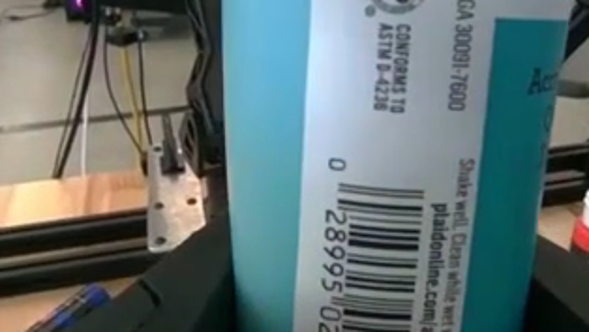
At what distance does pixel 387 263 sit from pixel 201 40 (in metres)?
0.422

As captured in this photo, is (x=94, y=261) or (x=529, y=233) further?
(x=94, y=261)

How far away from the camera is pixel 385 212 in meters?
0.069

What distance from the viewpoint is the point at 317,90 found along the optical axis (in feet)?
0.219

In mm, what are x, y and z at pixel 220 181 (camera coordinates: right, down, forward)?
(-62, 12, 516)

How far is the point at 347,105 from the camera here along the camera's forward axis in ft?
0.217

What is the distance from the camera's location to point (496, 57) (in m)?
0.064

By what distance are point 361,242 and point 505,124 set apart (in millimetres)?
21

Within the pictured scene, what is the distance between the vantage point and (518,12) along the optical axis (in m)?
0.063

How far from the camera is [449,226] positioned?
70 mm

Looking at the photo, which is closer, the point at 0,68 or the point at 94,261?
the point at 94,261

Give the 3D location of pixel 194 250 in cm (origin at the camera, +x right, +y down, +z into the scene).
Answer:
(-1.4, 1.2, 8.7)

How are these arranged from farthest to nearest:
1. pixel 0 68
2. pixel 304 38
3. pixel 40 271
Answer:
pixel 0 68, pixel 40 271, pixel 304 38

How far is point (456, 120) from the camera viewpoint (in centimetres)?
6.6

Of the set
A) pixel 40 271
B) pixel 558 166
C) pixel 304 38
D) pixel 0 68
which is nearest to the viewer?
pixel 304 38

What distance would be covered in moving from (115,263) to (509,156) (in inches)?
19.03

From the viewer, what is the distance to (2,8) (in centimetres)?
410.2

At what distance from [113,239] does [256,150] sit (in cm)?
51.2

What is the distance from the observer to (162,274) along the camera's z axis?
79 mm

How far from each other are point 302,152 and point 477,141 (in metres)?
0.019

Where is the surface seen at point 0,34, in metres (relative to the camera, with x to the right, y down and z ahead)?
(-1.770, -0.793, 3.632)

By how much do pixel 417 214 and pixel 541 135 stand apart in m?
0.018

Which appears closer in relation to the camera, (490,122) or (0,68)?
(490,122)
